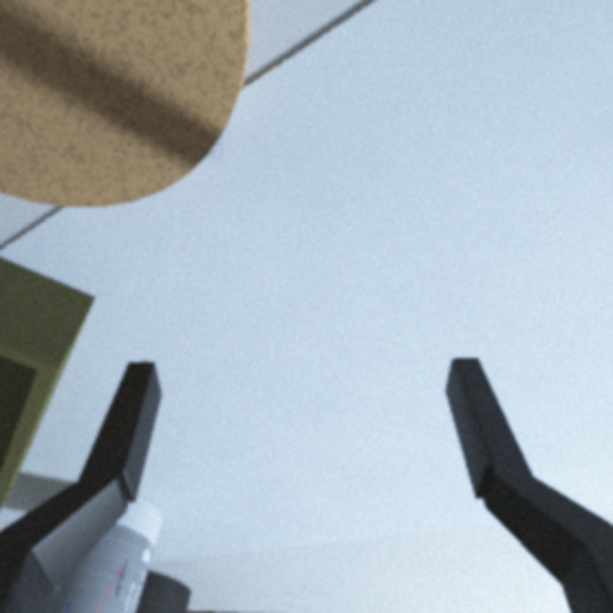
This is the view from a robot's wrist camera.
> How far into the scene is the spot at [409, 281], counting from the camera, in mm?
It's about 150 millimeters away.
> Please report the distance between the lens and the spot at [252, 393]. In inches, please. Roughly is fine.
The camera is 8 inches from the spot at [252, 393].
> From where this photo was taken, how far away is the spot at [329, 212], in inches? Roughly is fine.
5 inches from the camera.
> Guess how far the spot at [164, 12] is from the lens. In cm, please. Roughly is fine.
That's 10 centimeters.
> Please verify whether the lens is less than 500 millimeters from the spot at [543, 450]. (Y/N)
Y
